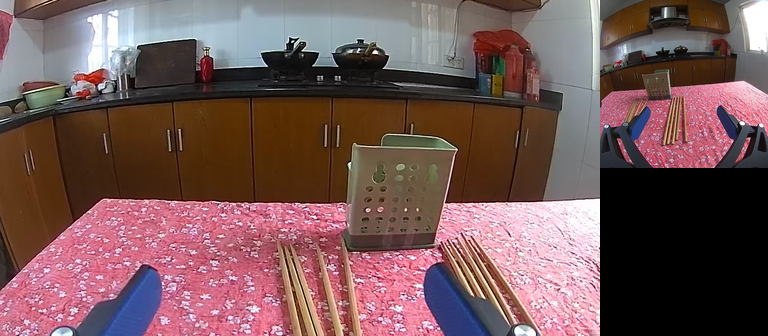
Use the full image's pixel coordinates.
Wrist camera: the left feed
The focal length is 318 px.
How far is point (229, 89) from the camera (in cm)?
145.7
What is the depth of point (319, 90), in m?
1.43
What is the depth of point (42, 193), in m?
1.29
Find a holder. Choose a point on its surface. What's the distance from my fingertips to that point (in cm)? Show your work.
Where the fingertips would meet: at (293, 263), depth: about 13.1 cm
Holder: at (399, 195), depth: about 37.7 cm
Ahead = object depth - fingertip depth = 37.7 - 13.1 = 24.6 cm
Right of the fingertips: about 13.0 cm
Down from the fingertips: about -1.7 cm
Total distance = sqrt(ahead^2 + right^2 + down^2) = sqrt(24.6^2 + 13.0^2 + (-1.7)^2) = 27.9 cm
